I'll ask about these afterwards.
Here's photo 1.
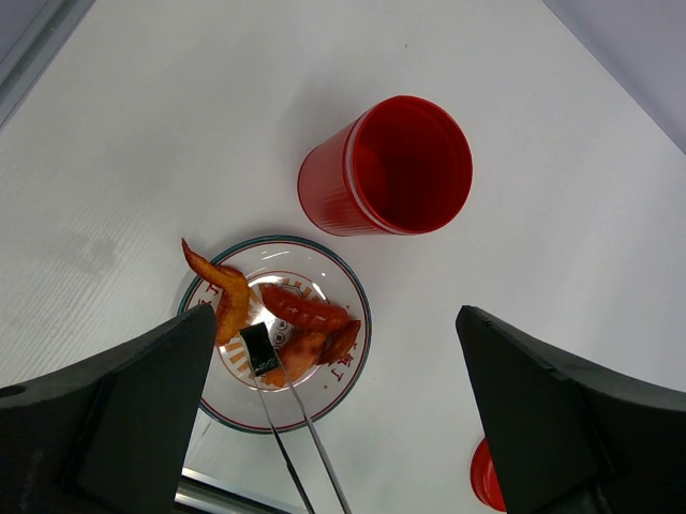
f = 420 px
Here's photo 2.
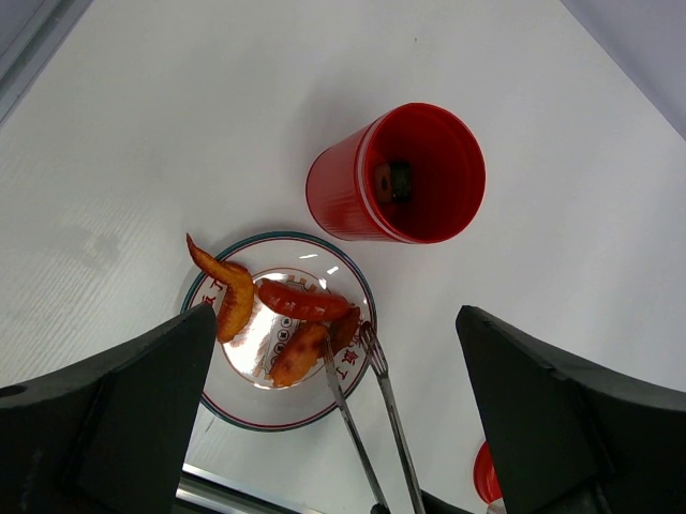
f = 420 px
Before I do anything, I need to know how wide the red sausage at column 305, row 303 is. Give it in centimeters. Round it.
3 cm.

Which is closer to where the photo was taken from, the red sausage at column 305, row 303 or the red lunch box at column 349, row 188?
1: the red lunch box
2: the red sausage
1

